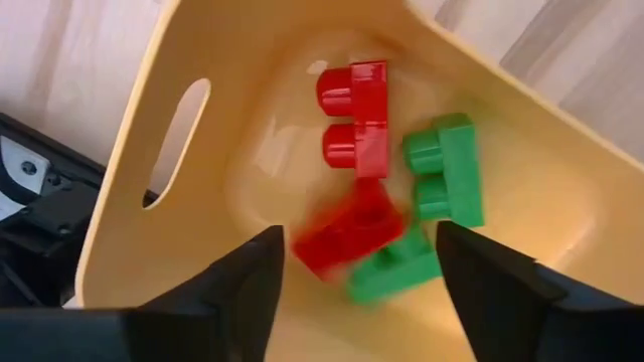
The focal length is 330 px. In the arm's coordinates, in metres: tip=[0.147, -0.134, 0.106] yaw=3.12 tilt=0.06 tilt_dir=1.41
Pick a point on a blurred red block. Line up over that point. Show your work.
Blurred red block: pixel (348, 229)
Where the gripper would land: (344, 158)
Offset right in the image ≈ 0.003 m
Offset up in the image ≈ -0.045 m
Image right, in the arm's axes = (cos(yaw), sin(yaw)) = (cos(3.12), sin(3.12)) = (-1.000, 0.022)
Image up, in the arm's axes = (-sin(yaw), cos(yaw)) = (-0.022, -1.000)
Move = offset right × image right + offset up × image up = 0.003 × (-1.000, 0.022) + (-0.045) × (-0.022, -1.000) = (-0.002, 0.045) m
Target = tip + move = (0.147, -0.134) + (-0.002, 0.045) = (0.145, -0.089) m
Length of the move = √((-0.002)² + 0.045²) = 0.045 m
Lined up before the move (within 0.02 m)? 0.045 ≥ 0.02, so no
